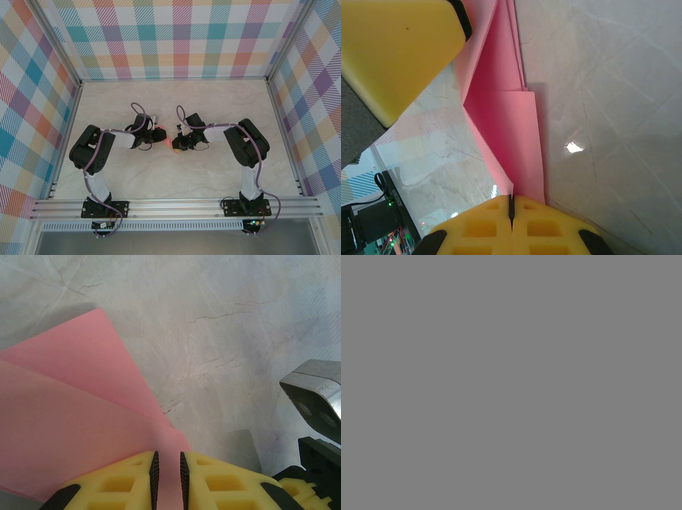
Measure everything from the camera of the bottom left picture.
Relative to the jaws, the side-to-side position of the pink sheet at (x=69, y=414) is 3.5cm to the left.
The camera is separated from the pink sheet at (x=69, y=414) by 7.3cm.
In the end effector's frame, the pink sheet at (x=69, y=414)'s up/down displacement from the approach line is 3.0cm up.
